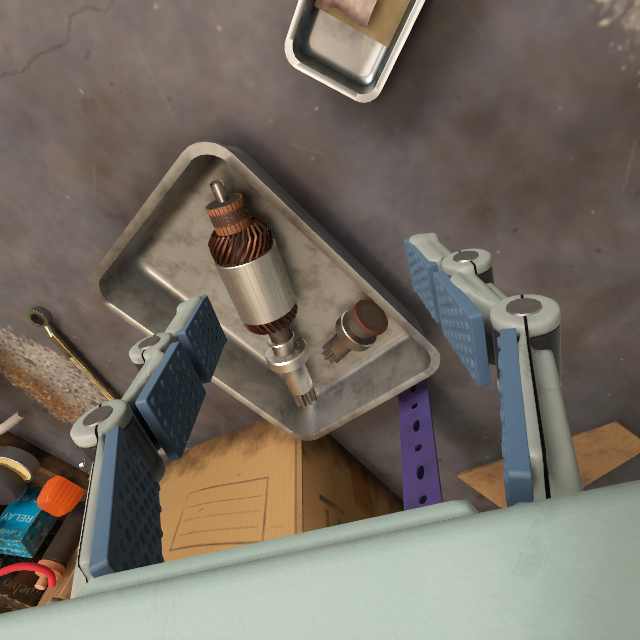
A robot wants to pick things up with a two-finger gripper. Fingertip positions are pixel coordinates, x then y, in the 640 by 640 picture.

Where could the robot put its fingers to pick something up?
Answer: [[214, 263], [291, 246]]

